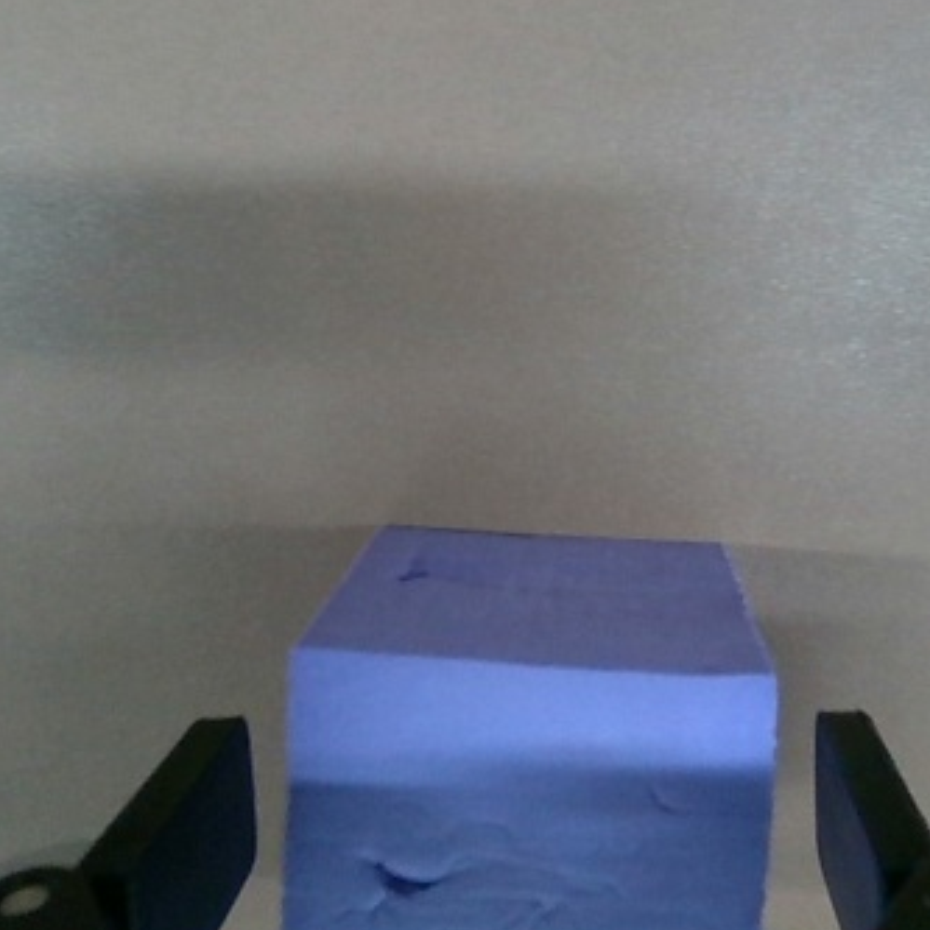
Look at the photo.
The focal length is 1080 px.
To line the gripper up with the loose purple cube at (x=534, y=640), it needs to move 0.2 cm right.
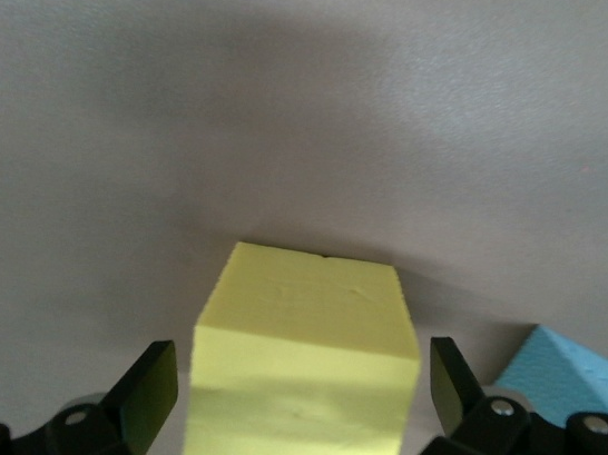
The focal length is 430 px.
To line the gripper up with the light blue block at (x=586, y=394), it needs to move 9.6 cm right.
